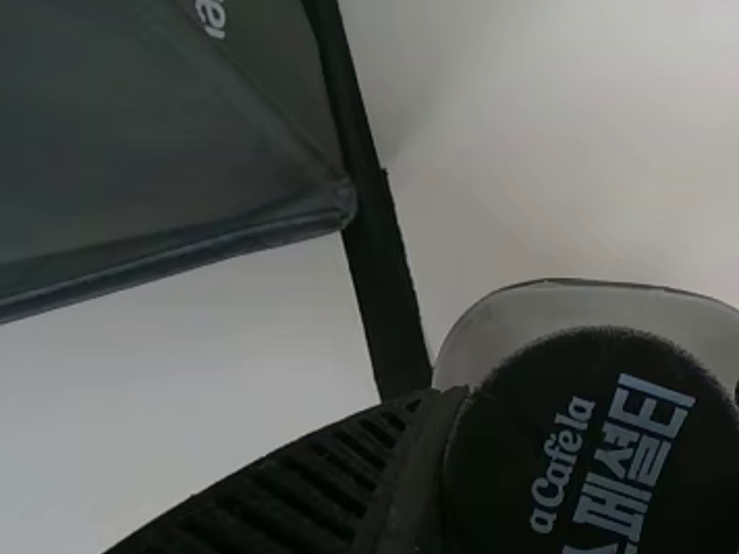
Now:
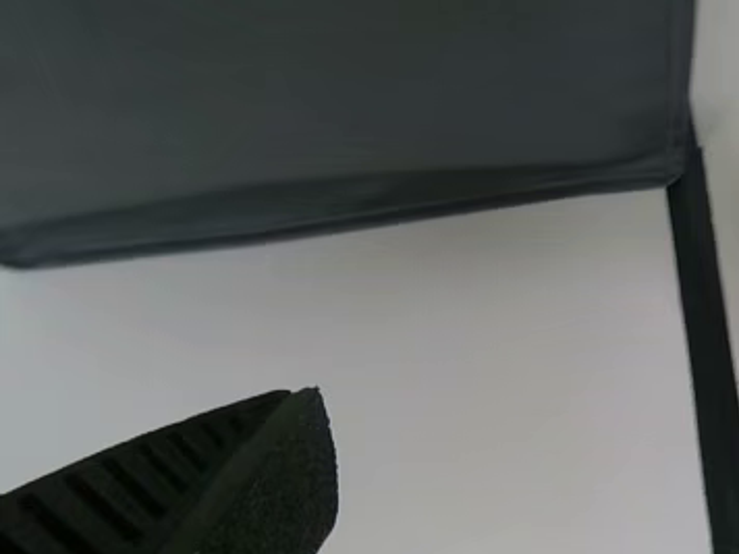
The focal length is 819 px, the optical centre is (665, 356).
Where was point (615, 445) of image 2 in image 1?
out of view
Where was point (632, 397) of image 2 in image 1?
hidden
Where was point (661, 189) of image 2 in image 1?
[335, 234]
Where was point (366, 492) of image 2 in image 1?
out of view
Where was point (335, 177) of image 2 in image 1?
out of view
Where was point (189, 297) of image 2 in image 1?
out of view
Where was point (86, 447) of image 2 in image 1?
out of view
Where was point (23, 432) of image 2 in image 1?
out of view
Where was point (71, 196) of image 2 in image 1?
out of view
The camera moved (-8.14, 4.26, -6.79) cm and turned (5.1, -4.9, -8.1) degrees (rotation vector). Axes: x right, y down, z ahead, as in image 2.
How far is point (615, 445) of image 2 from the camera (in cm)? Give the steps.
Same point in image 1: out of view, so can't triangulate
Depth ≈ 33.0 cm
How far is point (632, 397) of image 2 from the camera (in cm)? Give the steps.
Same point in image 1: hidden, so can't triangulate
Depth ≈ 33.5 cm
